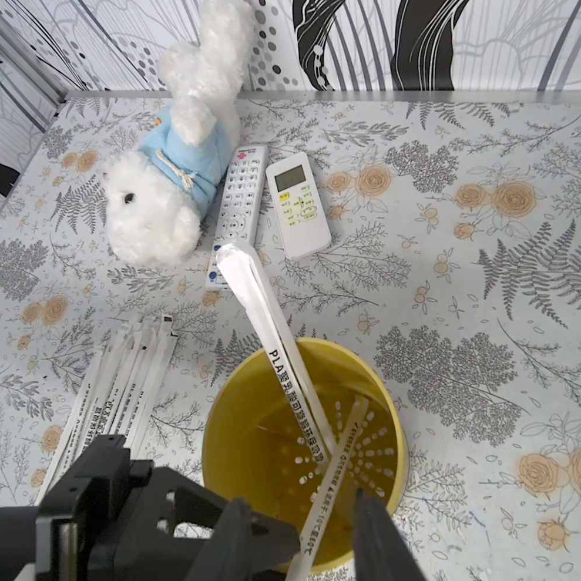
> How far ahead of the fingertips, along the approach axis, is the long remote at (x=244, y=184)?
Around 16.5 in
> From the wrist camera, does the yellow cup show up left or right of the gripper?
Left
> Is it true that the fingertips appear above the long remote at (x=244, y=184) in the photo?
No
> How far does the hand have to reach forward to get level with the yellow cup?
Around 4.9 in
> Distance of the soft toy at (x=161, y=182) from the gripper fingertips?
Around 15.7 in
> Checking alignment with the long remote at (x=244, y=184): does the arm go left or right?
Left
